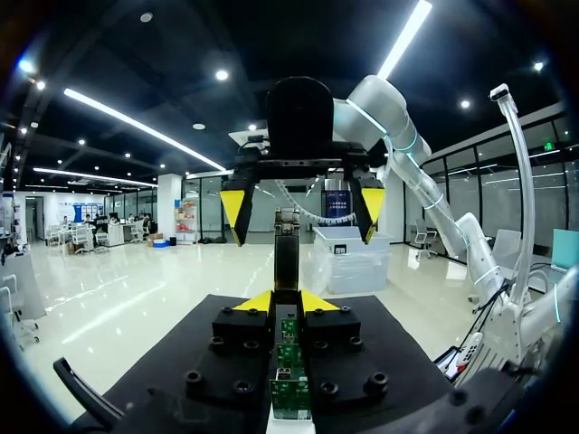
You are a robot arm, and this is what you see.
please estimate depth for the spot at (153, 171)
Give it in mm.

The spot at (153, 171) sits about 5048 mm away.

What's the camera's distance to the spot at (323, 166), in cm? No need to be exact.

Estimated at 19 cm.

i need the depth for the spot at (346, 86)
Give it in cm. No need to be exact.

Close to 204 cm.

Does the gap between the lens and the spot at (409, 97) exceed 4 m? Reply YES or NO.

NO

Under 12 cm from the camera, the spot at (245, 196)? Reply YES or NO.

NO

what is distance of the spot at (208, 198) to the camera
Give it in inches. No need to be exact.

Maybe 228 in.

